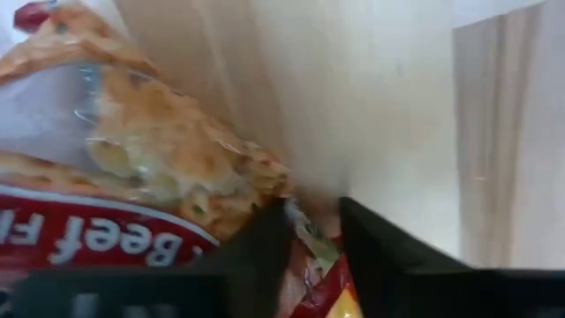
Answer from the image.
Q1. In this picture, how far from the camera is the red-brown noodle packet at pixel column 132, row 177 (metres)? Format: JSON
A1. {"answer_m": 0.073}

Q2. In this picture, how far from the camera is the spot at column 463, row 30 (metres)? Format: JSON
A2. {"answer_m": 0.074}

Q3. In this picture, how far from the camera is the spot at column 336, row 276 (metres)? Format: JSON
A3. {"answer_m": 0.093}

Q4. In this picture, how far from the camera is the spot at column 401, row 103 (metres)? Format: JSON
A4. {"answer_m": 0.083}

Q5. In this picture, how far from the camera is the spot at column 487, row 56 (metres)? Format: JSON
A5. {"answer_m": 0.076}

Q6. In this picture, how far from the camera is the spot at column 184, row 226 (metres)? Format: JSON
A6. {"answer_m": 0.075}

